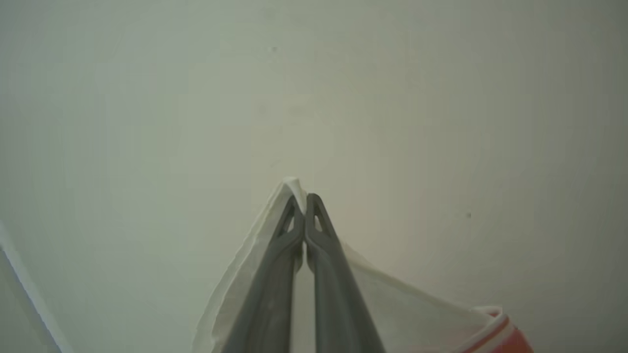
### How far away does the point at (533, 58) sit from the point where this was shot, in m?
Maybe 0.274 meters.

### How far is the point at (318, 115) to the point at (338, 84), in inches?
It's about 2.2 inches.

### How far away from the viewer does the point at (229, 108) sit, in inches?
Maybe 17.4 inches.

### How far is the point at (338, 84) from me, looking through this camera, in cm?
Maybe 37.4 centimeters.

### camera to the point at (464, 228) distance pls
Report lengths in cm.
33.1 centimeters, roughly.

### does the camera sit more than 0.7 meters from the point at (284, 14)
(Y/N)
N

